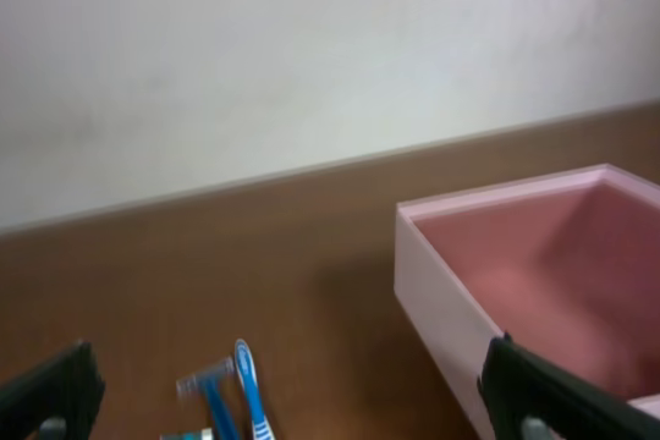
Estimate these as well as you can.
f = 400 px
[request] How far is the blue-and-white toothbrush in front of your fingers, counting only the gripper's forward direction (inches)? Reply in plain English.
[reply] About 6.6 in, forward only.
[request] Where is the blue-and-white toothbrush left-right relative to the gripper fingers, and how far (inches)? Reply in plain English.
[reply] Roughly 1.6 in left.
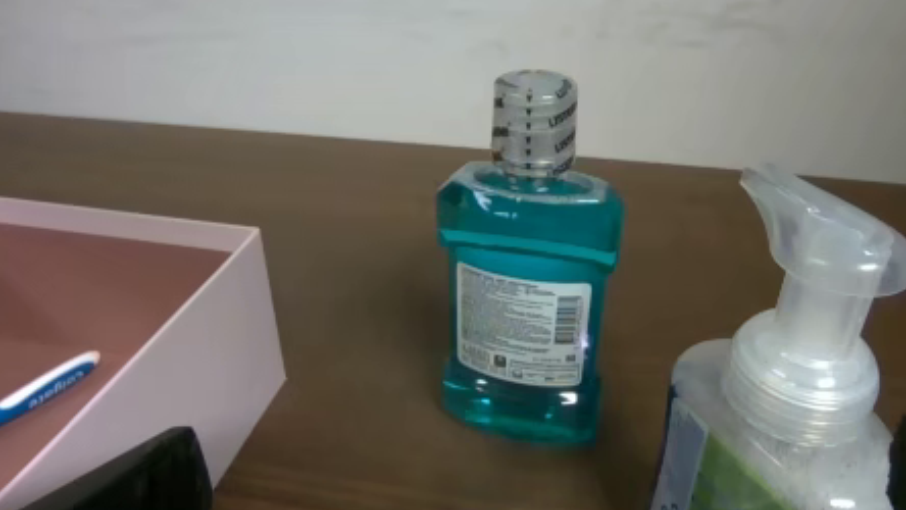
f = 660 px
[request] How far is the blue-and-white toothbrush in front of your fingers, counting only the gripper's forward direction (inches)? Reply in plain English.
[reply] About 7.5 in, forward only.
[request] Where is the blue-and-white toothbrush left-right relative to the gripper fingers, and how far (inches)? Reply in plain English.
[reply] Roughly 9.3 in left.
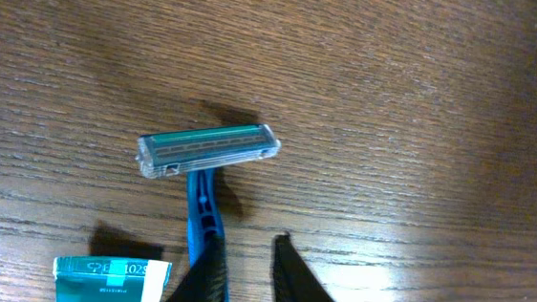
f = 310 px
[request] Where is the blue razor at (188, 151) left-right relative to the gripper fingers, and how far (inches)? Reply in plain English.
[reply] Roughly 0.7 in left.
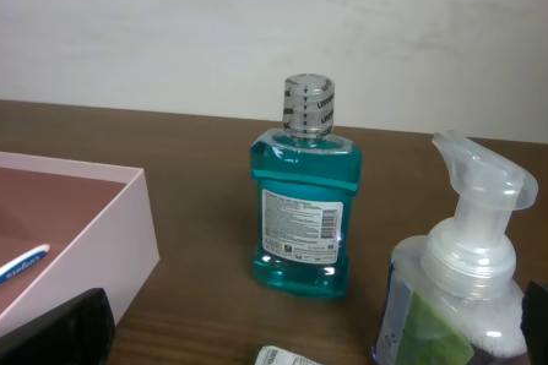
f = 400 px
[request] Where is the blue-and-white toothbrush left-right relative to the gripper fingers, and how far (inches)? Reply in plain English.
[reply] Roughly 9.1 in left.
